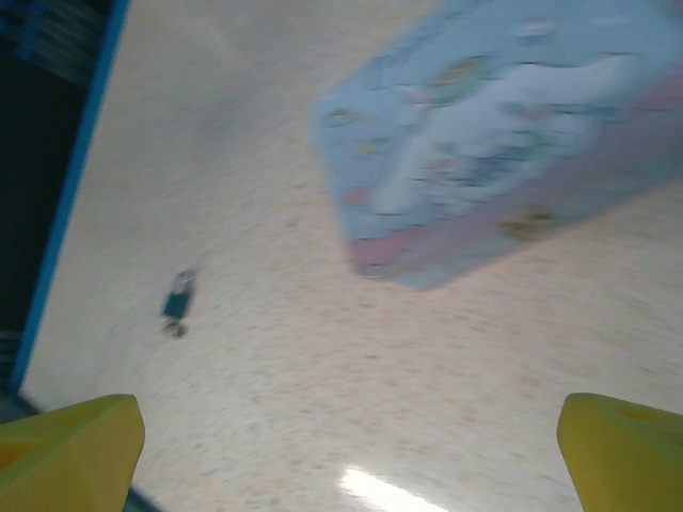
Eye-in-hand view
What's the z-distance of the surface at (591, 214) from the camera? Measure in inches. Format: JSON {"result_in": 9.0}
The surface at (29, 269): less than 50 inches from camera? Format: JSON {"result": true}
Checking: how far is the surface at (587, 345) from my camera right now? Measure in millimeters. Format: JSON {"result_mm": 224}
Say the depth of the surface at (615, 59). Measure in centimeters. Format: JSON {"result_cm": 17.6}
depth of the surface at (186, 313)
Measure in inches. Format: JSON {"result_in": 16.6}
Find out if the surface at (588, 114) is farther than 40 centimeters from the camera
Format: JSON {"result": false}
